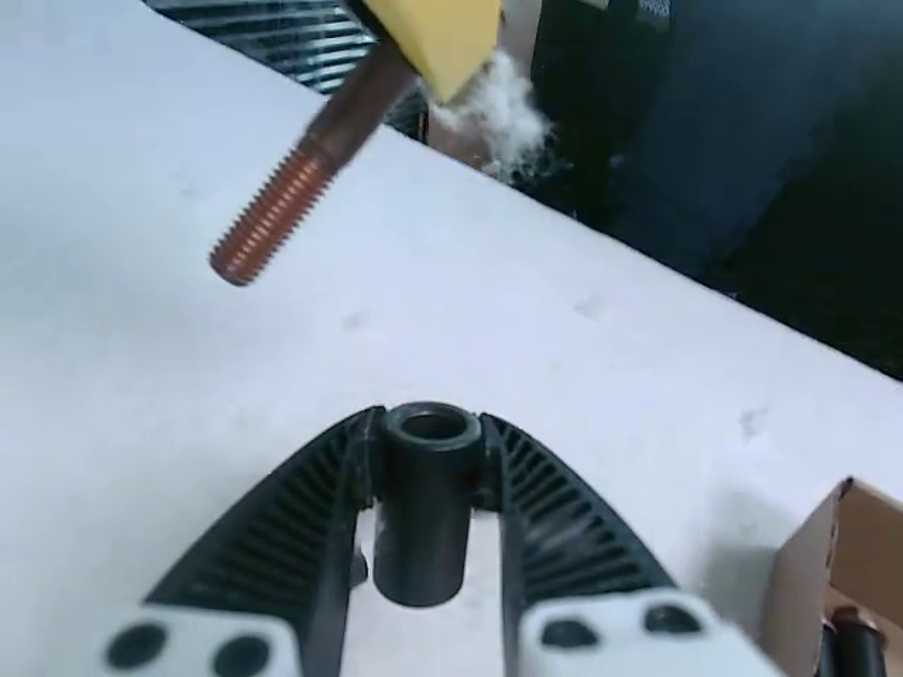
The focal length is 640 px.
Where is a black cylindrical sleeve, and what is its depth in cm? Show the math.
Position in the image: (425, 523)
Endpoints: (419, 605), (436, 404)
Size in pixels = √((436 − 419)² + (605 − 404)²) = 202 px
Actual size ≈ 4.3 cm
Depth = focal length × actual size / size in pixels = 640 × 4.3 / 202 = 13.6 cm
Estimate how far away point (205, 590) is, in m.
0.084
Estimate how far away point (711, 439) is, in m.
0.333
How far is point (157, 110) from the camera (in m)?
0.483
